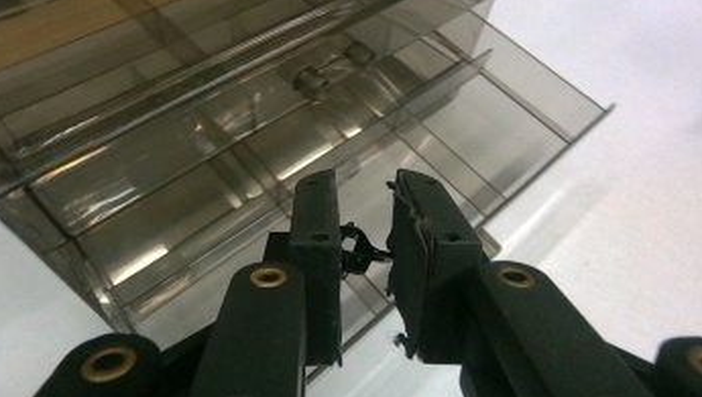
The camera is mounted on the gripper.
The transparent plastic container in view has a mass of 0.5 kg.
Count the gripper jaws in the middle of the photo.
two

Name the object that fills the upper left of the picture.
a clear plastic organizer

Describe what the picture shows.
A black two-fingered gripper reaches toward a clear plastic organizer with open compartments on a white surface.

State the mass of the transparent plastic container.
0.5 kg

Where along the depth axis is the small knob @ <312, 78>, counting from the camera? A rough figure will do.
161 millimetres

